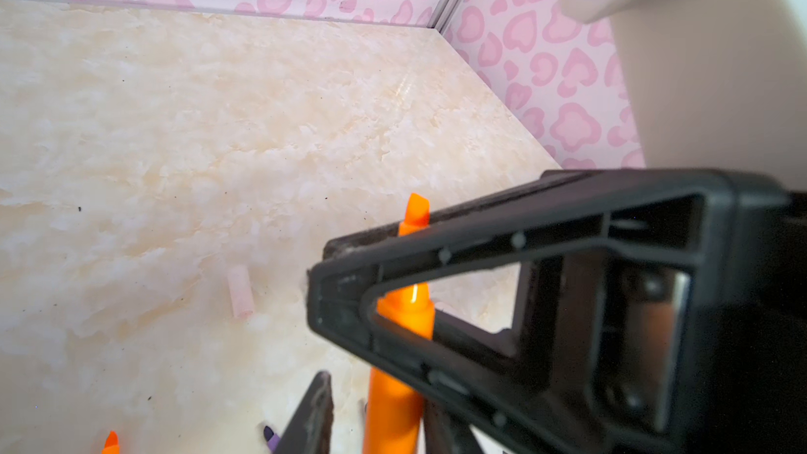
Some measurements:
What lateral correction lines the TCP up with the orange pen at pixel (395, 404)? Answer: 0.006 m to the right
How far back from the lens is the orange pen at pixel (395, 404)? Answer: 0.083 m
